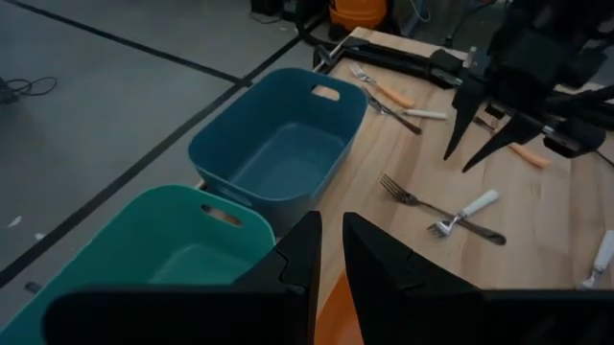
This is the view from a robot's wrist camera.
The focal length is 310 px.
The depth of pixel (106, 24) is 2.90 meters.
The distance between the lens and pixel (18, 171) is 1.68 meters.
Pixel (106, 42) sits 2.67 meters from the camera.
